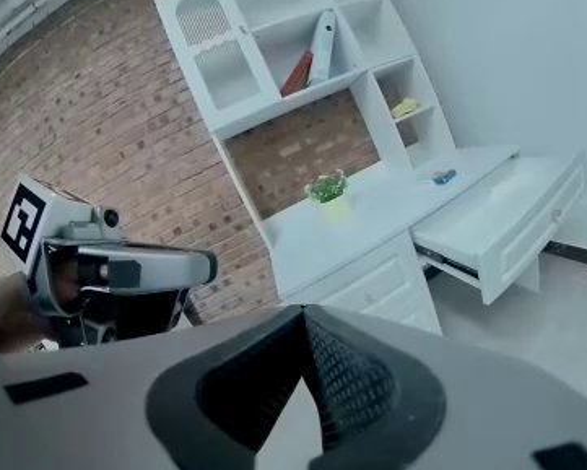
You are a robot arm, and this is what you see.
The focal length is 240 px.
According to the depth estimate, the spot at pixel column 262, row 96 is 0.810 metres from the camera.
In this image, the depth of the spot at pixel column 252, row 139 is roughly 1.141 metres.
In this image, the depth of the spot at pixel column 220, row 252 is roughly 1.257 metres.
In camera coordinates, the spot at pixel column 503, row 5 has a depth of 0.536 metres.
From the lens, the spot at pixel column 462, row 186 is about 0.662 metres away.
